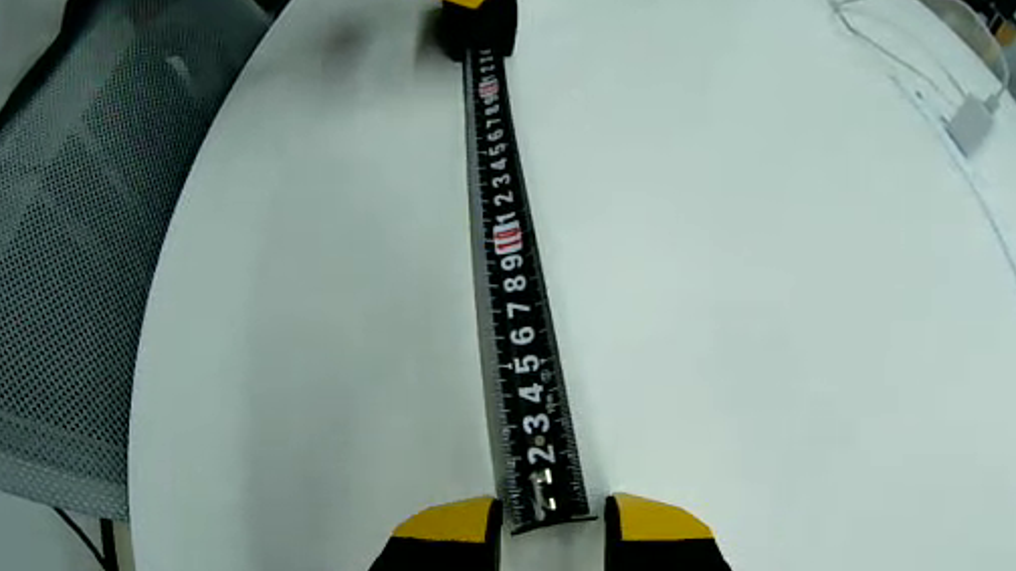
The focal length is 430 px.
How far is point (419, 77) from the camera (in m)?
0.22
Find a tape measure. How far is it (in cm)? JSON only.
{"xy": [528, 406], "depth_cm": 13.1}
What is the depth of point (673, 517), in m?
0.09
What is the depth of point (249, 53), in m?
0.28
